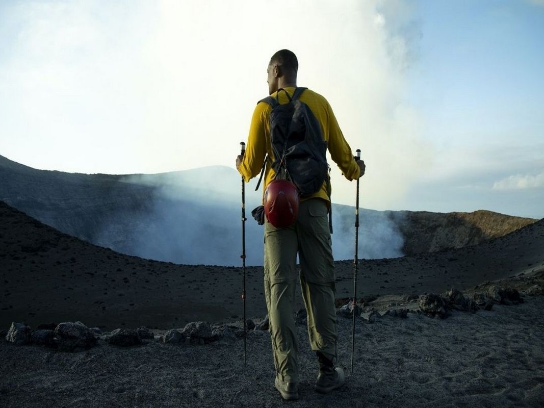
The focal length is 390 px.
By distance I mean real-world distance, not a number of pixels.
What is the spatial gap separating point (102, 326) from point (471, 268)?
1560 cm

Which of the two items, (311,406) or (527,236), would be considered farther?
(527,236)

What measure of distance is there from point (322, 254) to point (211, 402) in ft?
5.31

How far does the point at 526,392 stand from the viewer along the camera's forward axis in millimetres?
3704

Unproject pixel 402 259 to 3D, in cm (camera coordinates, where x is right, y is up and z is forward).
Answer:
(683, -293, 2056)

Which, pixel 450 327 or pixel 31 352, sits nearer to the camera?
pixel 31 352

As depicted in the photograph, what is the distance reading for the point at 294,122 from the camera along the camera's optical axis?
3181mm

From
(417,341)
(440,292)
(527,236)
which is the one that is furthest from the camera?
(527,236)

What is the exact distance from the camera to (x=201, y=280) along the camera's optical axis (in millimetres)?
16014

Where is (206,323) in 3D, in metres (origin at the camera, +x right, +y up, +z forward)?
(-0.88, -1.61, 5.30)

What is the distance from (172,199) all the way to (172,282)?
22.6m

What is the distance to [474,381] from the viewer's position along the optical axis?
13.0 ft

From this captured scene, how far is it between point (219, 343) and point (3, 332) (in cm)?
270

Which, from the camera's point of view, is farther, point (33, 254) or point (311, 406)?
point (33, 254)

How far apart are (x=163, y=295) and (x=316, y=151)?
38.9ft

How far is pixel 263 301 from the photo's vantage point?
44.5 feet

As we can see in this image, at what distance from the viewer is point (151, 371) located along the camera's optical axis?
165 inches

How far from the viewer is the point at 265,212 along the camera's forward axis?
3.11m

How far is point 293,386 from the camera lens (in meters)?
3.27

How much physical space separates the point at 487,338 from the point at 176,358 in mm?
4300

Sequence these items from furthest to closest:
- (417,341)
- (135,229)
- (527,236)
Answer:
1. (135,229)
2. (527,236)
3. (417,341)

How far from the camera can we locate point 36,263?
15.0 m

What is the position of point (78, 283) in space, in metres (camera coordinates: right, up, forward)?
(-6.89, -2.83, 14.12)
